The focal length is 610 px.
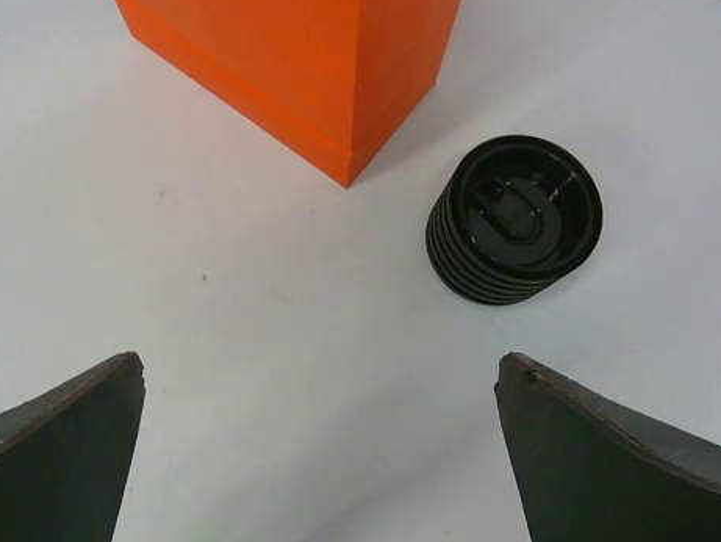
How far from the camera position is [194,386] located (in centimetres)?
38.7

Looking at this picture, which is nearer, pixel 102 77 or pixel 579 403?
pixel 579 403

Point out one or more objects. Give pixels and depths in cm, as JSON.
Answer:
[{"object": "bag", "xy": [301, 11], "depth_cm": 28.1}]

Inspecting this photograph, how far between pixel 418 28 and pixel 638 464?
29.8 cm

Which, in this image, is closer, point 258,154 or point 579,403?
point 579,403

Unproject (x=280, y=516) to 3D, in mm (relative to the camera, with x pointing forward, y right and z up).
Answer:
(367, -49, -151)

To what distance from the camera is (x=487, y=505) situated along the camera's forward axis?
376 millimetres

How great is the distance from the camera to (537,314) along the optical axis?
41.4 cm

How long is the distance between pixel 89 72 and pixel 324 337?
0.266 m

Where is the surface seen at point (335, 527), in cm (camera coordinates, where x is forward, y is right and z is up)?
(36.7, -1.5, -15.7)

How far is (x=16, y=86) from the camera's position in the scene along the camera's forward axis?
17.45 inches

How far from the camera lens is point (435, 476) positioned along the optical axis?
1.245ft

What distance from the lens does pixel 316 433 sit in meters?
0.383

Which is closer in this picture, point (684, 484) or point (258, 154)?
point (684, 484)

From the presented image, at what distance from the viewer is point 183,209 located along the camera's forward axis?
1.385 feet

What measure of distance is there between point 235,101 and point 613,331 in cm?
30.1

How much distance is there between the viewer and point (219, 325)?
0.400 meters

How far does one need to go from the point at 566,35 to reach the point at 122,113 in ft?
1.110
